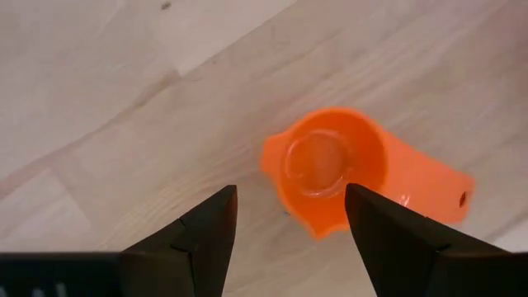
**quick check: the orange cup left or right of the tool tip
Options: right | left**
right

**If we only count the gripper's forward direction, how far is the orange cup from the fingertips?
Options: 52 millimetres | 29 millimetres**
52 millimetres

